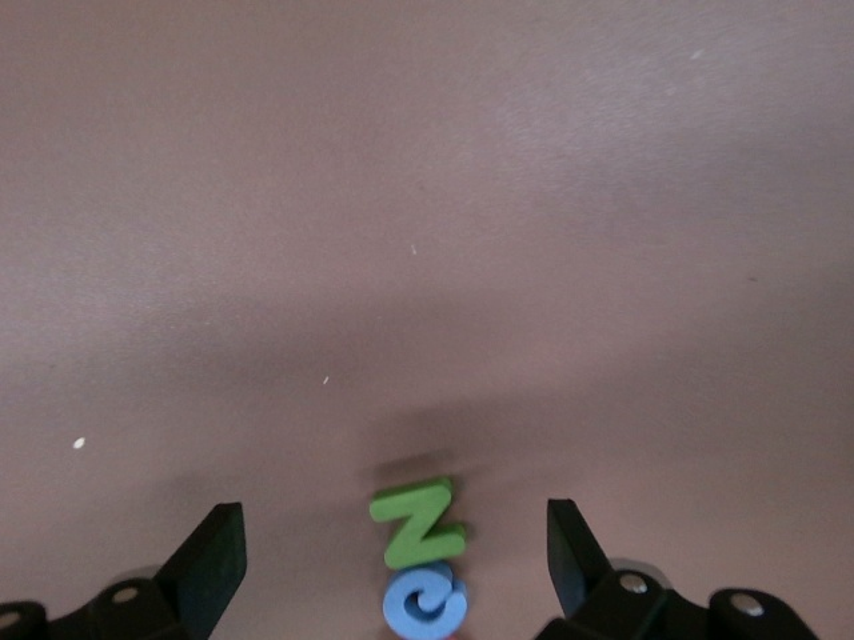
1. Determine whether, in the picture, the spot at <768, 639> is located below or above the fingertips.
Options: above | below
below
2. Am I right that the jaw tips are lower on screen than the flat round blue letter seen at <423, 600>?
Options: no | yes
no
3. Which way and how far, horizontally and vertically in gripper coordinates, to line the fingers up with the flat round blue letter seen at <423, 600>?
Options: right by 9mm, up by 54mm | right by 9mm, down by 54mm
right by 9mm, down by 54mm
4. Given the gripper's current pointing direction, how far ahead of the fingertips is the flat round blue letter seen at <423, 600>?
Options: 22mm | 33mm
33mm
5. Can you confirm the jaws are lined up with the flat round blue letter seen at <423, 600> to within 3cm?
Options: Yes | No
No
